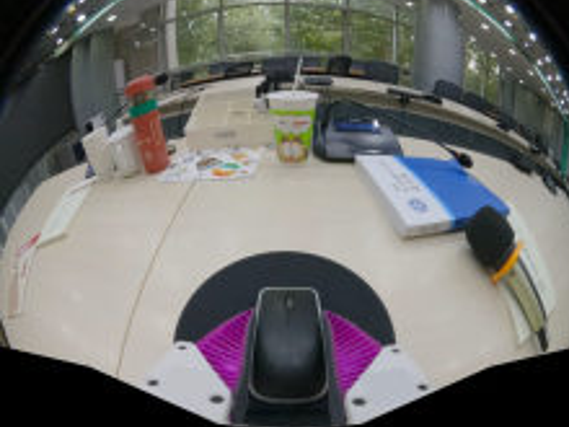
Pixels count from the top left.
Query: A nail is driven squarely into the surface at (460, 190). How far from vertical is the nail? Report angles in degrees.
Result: 2
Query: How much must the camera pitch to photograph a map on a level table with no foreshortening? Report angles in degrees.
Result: 50
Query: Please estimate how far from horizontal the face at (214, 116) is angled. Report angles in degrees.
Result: 35
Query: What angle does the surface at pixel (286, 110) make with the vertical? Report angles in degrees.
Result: 1
